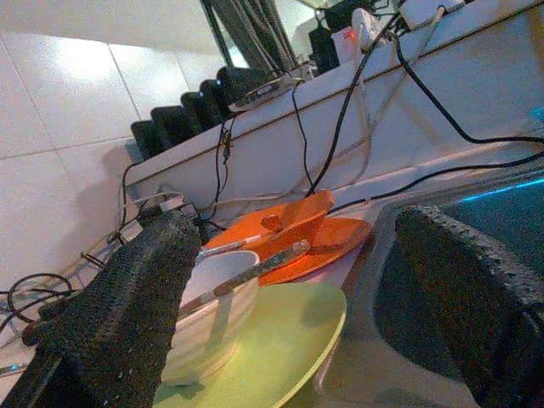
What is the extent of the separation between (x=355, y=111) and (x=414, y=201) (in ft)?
0.56

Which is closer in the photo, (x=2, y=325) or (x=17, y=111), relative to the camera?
(x=2, y=325)

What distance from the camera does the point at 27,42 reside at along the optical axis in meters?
0.78

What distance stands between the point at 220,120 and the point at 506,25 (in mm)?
531

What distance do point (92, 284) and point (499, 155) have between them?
1.835ft

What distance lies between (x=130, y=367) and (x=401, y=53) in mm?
533

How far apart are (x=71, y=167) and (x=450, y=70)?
2.560 feet

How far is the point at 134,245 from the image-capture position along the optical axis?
81 mm

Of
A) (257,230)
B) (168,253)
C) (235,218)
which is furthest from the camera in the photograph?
(235,218)

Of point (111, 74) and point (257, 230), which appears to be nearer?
point (257, 230)

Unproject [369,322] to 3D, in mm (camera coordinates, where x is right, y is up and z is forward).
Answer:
(74, -92, 268)

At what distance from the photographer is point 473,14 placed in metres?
0.44

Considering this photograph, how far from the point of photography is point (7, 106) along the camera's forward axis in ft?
2.34

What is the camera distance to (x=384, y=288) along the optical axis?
1.106 feet

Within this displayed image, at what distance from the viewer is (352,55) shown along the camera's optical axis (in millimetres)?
579

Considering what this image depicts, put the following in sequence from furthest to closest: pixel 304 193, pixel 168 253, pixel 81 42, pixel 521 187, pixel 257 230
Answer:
pixel 81 42 > pixel 304 193 > pixel 257 230 > pixel 521 187 > pixel 168 253

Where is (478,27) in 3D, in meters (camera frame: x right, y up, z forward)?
(0.265, 0.230, 0.445)

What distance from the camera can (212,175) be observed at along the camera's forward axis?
2.439 ft

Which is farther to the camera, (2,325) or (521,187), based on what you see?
(2,325)

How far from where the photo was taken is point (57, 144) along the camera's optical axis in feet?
2.54

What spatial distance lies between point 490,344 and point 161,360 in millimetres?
69

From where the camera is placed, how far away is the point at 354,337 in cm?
25.4

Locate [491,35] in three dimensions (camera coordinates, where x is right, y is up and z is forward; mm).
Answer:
(284, 221, 447)
